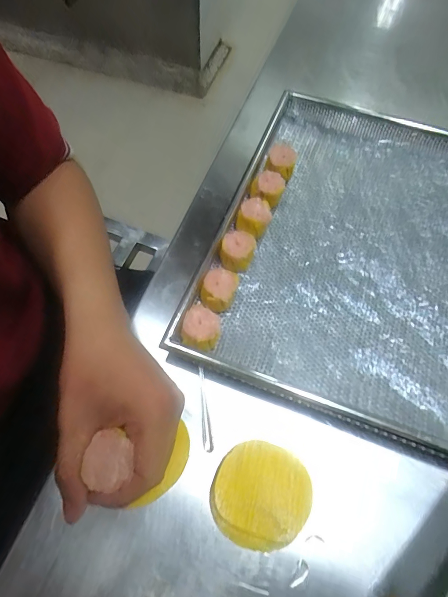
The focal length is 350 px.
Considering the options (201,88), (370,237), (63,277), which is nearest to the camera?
(63,277)

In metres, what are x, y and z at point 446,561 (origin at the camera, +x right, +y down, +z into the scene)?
(0.192, 0.227, 0.302)

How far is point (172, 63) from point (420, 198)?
175.6 cm

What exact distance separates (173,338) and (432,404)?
0.817 ft

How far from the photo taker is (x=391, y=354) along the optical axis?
349 millimetres

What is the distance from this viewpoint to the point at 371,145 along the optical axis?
0.490 meters

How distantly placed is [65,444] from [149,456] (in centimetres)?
5.5

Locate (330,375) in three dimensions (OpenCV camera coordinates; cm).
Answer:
(10.2, 7.3, 33.5)

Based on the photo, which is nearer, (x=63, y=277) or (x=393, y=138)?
(x=63, y=277)

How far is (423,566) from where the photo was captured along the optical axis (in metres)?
0.306

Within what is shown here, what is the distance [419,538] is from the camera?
0.315 meters

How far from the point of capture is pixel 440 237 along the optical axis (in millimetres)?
413

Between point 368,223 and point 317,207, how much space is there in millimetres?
64

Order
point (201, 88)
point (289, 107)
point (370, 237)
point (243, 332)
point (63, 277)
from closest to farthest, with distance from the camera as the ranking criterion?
1. point (63, 277)
2. point (243, 332)
3. point (370, 237)
4. point (289, 107)
5. point (201, 88)

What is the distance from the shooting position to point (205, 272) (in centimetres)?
36.1

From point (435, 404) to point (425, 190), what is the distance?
0.272m

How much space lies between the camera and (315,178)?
1.517 feet

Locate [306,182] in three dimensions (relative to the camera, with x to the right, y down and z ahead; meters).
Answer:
(0.108, -0.151, 0.458)

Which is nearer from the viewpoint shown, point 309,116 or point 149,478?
point 149,478

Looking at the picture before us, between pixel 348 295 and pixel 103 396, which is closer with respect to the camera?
pixel 103 396

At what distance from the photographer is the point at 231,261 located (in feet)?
1.215

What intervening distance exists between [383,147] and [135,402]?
474mm

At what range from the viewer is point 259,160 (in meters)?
0.459
